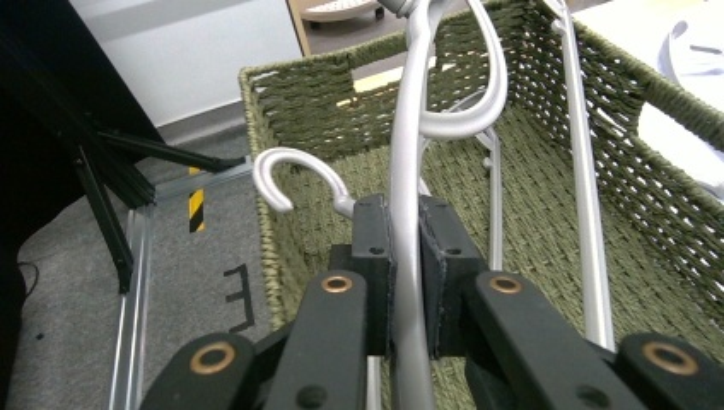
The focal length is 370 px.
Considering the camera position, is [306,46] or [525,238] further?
[306,46]

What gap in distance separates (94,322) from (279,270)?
1.14 m

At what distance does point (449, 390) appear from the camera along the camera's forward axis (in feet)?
0.79

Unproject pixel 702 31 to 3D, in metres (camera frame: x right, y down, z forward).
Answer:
(0.397, -0.202, 0.431)

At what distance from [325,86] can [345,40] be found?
5.139 feet

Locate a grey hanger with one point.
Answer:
(408, 257)

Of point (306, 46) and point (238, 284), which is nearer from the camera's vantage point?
point (238, 284)

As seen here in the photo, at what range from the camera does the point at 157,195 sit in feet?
4.27

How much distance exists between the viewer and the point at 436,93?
36.4 cm

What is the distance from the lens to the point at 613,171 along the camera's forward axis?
11.21 inches

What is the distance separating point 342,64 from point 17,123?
1071 millimetres

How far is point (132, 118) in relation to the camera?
112.0 cm

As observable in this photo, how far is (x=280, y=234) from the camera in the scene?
22.1 cm

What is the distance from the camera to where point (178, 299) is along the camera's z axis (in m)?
1.03

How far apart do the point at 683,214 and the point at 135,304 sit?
1.20 metres

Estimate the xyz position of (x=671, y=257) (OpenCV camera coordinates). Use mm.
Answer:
(216, 36, 257)

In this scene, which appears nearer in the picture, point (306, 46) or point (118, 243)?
point (118, 243)

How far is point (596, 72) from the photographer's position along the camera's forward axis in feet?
0.88
